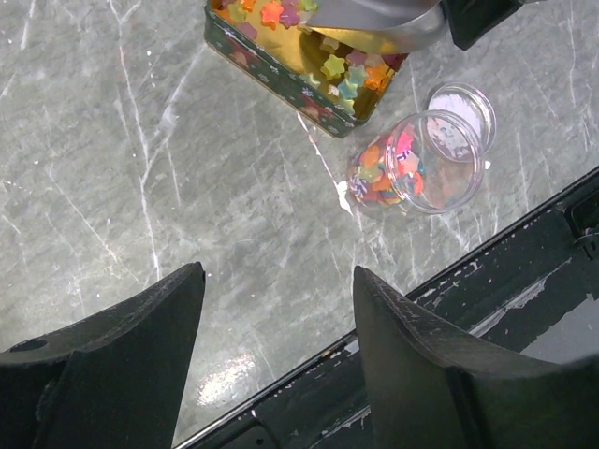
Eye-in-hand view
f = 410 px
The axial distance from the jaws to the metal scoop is 24.0 centimeters.
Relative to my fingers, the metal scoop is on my right.
